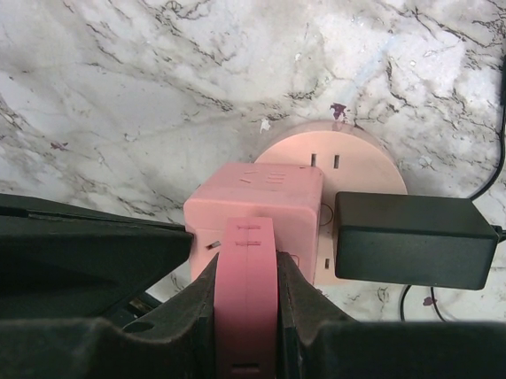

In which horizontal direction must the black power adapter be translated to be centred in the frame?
left
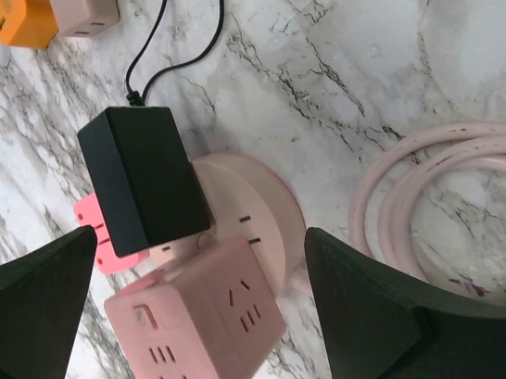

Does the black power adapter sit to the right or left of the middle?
left
